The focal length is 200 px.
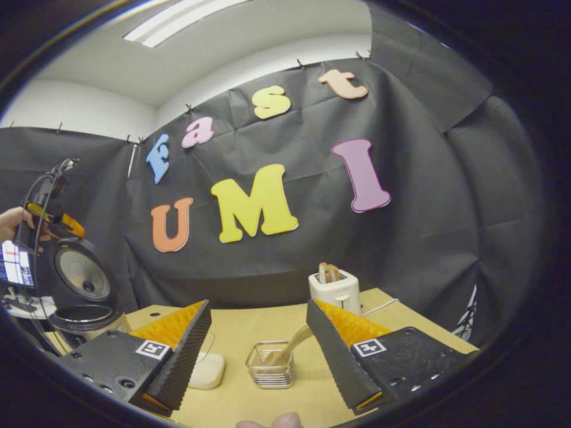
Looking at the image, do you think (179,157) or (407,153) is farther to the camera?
(179,157)

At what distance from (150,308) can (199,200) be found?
2.679 ft

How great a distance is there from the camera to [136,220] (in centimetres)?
101.8

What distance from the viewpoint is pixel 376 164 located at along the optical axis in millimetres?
694

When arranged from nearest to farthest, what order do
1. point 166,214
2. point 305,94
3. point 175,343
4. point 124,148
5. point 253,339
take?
point 175,343 → point 253,339 → point 305,94 → point 166,214 → point 124,148

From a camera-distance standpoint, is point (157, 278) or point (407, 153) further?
point (157, 278)

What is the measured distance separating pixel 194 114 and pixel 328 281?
136.5 centimetres

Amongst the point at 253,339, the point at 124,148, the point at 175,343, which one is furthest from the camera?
the point at 124,148

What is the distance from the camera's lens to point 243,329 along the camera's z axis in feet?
1.86

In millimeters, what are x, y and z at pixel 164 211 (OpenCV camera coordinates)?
(-705, -34, 996)

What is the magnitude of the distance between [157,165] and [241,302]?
111.9 centimetres

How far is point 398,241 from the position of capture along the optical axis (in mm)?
655

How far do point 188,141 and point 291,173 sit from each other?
0.74 meters

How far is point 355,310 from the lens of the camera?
0.45 m

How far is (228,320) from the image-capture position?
651 millimetres

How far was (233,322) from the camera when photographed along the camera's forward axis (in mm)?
634

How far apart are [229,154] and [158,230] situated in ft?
2.13

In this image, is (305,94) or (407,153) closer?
(407,153)

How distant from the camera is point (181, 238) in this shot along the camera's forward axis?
921 mm

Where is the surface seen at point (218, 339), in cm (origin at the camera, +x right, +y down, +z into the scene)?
(-20.2, 46.1, 48.5)

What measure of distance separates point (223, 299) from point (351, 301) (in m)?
0.62

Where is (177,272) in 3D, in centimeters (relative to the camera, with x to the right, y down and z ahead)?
(-56.9, 34.9, 88.5)

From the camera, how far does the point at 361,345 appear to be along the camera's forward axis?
68mm
